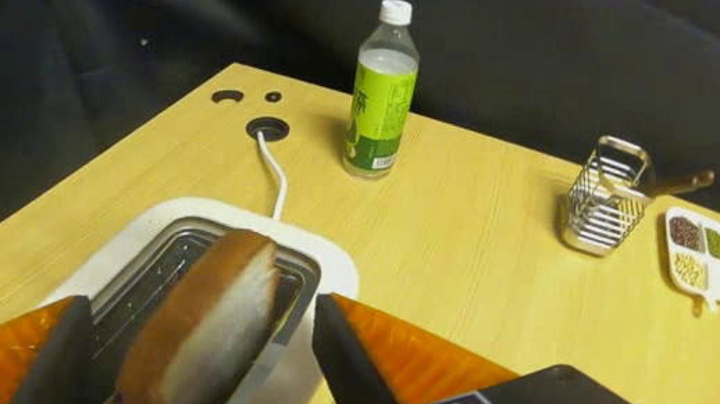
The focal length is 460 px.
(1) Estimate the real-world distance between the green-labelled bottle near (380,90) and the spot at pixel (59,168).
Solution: Approx. 25.2 inches.
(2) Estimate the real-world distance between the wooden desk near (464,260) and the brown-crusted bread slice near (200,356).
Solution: Approx. 13.9 inches.
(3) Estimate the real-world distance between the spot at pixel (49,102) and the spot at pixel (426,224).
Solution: Approx. 25.8 inches.
